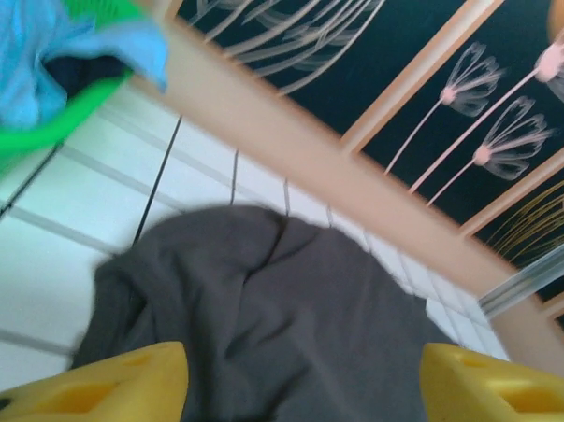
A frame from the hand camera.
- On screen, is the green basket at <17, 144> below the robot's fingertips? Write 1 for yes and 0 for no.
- 0
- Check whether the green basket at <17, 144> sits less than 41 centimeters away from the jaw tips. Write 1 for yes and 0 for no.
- 1
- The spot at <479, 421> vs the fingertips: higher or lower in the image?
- lower
